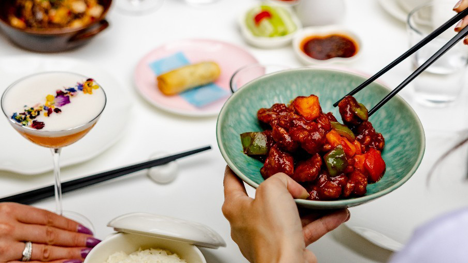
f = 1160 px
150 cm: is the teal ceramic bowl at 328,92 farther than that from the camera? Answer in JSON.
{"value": false}
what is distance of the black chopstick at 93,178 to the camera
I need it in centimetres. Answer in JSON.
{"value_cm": 112.7}
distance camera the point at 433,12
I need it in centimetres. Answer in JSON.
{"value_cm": 125.1}
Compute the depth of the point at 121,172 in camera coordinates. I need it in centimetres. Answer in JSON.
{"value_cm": 112.9}
